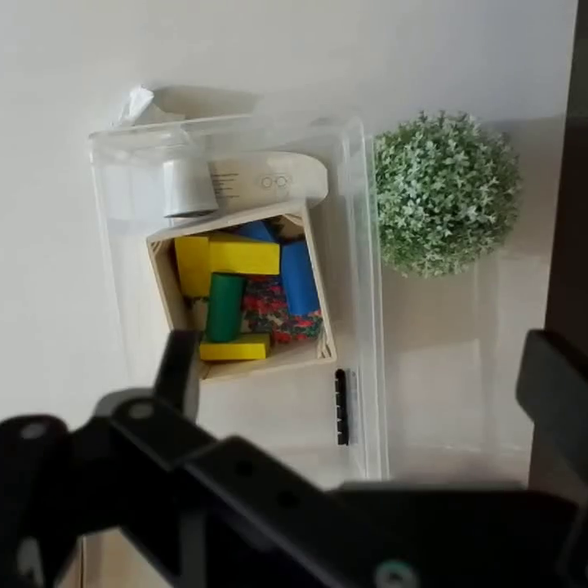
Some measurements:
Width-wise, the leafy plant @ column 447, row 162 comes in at 10 cm.
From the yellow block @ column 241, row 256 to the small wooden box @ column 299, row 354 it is 10 cm.
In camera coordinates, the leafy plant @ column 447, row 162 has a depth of 41 cm.
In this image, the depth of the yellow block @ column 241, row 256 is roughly 51 cm.
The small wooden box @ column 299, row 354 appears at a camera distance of 52 cm.
